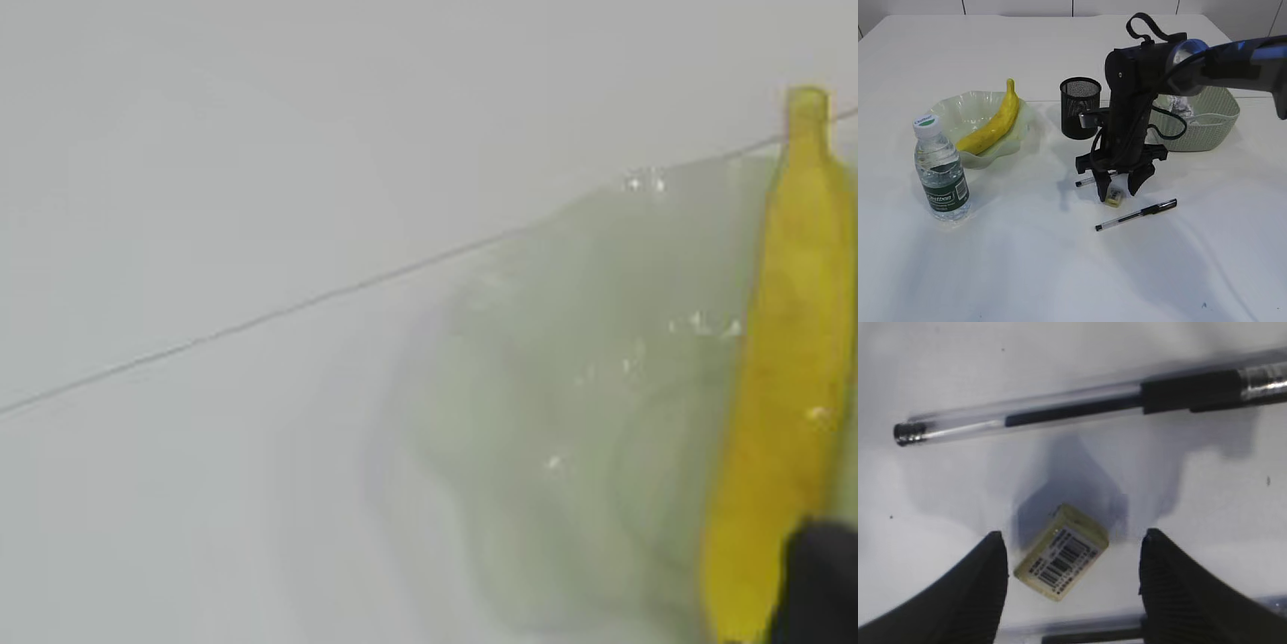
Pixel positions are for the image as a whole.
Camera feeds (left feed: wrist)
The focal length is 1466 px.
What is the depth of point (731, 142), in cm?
64.9
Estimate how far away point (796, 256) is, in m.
0.53
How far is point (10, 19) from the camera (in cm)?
85.0
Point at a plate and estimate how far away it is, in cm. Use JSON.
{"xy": [572, 447], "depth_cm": 55.3}
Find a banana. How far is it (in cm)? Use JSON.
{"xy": [785, 373], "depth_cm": 51.5}
